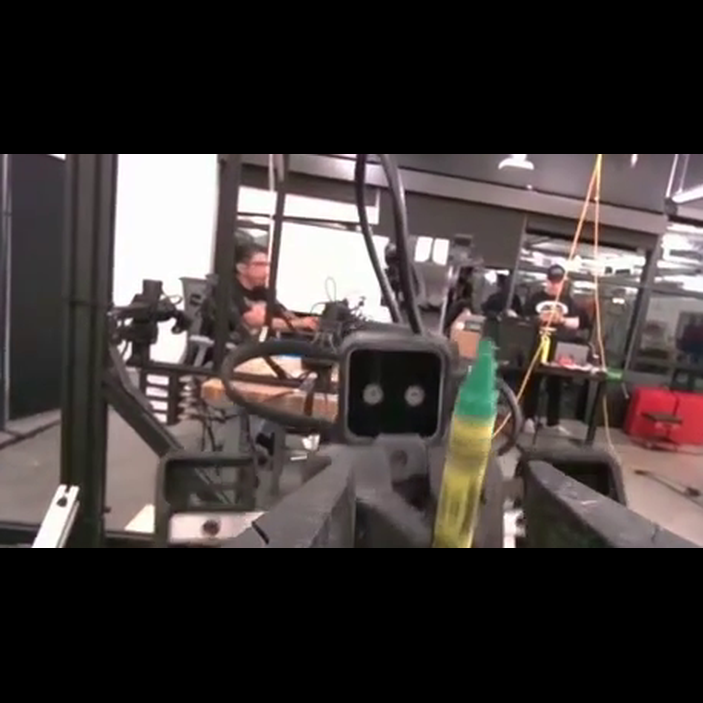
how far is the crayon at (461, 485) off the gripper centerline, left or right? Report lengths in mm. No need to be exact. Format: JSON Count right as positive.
{"right_mm": 2}

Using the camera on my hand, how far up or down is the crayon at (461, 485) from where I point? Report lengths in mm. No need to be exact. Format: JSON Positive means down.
{"down_mm": -4}

